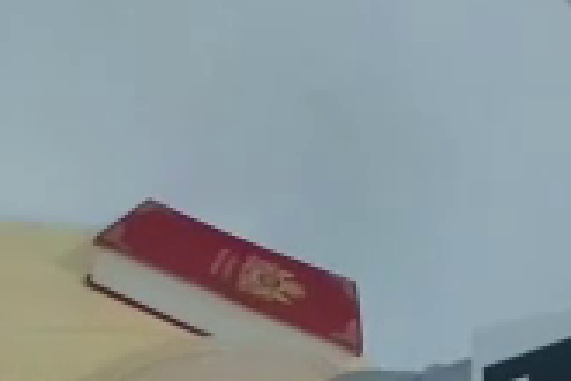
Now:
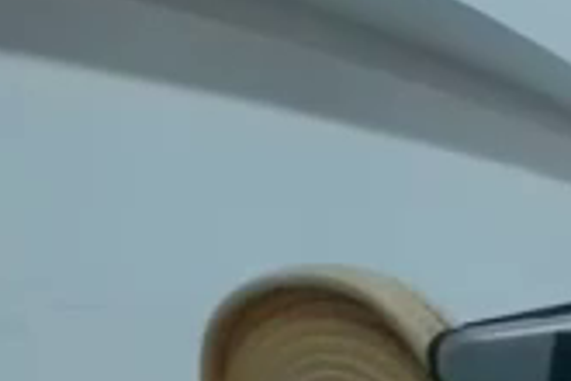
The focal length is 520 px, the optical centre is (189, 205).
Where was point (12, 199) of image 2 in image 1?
out of view
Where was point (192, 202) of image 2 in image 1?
out of view
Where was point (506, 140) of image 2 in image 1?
out of view
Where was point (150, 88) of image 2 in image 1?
out of view
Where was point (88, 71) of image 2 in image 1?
out of view
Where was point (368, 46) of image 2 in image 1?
out of view
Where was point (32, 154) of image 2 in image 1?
out of view
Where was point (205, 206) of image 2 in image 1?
out of view
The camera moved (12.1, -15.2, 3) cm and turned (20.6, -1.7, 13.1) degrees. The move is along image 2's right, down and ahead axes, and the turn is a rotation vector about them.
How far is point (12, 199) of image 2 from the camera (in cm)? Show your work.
Same point in image 1: out of view, so can't triangulate
Depth ~ 56.7 cm
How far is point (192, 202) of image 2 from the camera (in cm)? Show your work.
Same point in image 1: out of view, so can't triangulate
Depth ~ 66.0 cm
